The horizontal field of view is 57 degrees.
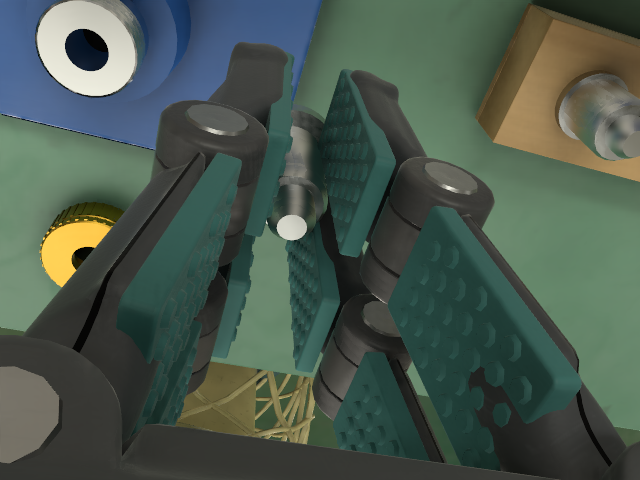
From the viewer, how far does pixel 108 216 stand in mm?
261

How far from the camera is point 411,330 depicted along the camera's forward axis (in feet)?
0.280

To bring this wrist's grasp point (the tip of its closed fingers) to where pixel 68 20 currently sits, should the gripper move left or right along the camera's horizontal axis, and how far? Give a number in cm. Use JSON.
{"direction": "left", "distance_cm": 6.7}

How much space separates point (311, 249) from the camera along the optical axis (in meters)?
0.127

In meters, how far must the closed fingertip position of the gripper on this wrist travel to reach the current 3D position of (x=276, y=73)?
0.028

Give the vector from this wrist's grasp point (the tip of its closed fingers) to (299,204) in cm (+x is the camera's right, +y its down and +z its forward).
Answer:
(0.2, 0.3, -1.2)

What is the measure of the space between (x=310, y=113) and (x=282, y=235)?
0.120 ft

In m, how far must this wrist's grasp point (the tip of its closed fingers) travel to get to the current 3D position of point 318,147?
0.016

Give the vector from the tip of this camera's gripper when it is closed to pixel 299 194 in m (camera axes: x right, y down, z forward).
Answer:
(0.002, 0.001, -0.010)

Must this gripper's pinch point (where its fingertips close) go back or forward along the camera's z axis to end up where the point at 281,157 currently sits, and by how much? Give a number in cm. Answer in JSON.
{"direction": "back", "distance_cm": 3.6}

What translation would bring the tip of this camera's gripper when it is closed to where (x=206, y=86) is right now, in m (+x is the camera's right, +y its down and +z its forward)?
(-0.038, -0.049, 0.099)

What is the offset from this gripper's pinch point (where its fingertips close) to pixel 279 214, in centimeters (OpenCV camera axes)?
(-0.2, 0.5, -1.3)

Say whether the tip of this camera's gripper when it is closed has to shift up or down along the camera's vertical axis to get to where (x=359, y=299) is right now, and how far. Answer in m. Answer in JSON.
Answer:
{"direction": "down", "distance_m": 0.022}

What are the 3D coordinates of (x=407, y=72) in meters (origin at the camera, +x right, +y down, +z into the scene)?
(0.037, -0.070, 0.244)

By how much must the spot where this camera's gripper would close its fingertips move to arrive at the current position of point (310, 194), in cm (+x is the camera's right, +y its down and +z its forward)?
(0.5, 0.1, -0.6)

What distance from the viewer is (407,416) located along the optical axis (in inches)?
3.56

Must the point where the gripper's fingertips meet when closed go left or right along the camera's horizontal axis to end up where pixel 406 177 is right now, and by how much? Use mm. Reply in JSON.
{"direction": "right", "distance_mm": 20}

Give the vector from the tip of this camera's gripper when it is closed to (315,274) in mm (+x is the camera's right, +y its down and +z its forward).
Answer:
(6, 17, -10)
